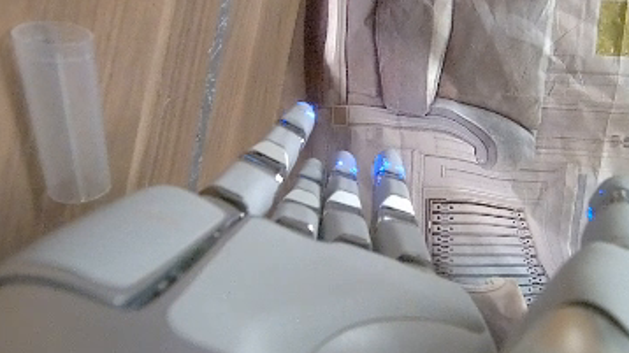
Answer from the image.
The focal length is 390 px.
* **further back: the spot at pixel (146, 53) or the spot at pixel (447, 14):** The spot at pixel (447, 14)
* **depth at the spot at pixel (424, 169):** 52.6 centimeters
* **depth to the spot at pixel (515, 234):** 54.0 centimeters
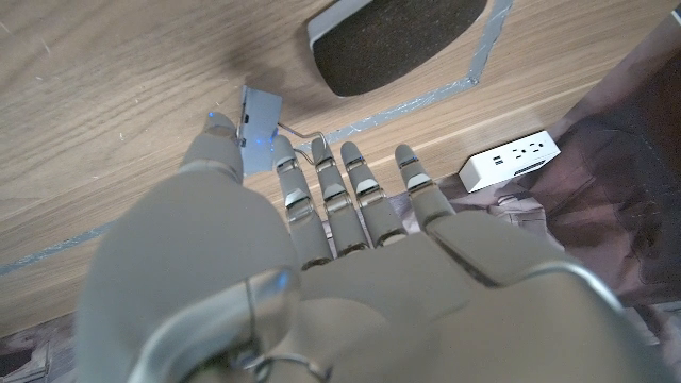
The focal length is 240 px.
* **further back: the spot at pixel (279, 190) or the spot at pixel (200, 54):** The spot at pixel (279, 190)
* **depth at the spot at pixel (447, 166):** 45.1 centimeters
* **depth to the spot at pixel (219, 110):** 19.6 centimeters
